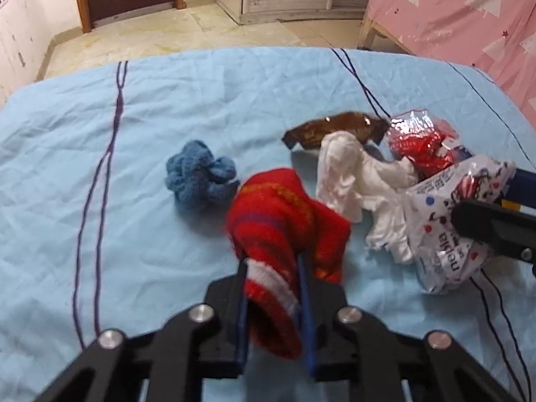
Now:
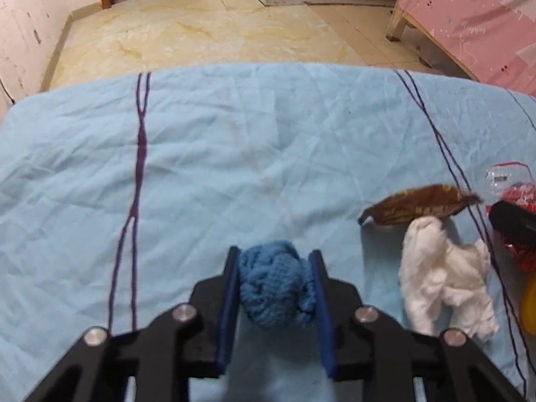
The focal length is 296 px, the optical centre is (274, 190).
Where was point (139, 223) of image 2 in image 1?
[113, 155]
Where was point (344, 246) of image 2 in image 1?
[276, 162]
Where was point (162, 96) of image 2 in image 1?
[137, 75]
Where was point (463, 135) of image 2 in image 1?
[393, 91]
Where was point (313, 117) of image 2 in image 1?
[254, 81]
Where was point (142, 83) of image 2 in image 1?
[121, 68]
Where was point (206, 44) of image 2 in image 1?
hidden
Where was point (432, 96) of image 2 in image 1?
[365, 64]
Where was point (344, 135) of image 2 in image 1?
[279, 91]
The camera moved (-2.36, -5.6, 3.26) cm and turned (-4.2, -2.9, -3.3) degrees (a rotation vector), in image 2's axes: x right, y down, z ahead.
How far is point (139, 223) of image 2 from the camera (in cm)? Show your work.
In image 1: (113, 155)
Lens distortion: too large to triangulate
Depth by eye: about 13.5 cm
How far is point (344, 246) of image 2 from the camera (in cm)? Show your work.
In image 1: (276, 162)
Lens distortion: small
Corrected for the turn = (276, 162) rotated by (4.2, 2.9, 3.3) degrees = (293, 140)
Disparity in y = 140 - 246 = -106 px
Pixels from centre = 140 - 190 = -50 px
Depth = (focal length * move down - pixels from centre * move ahead) / disparity = (296 * (-5.6) - (-50) * 3.26) / (-106) = (-1657.6 - (-163)) / (-106) = -1494.6 / (-106) = 14.1 cm
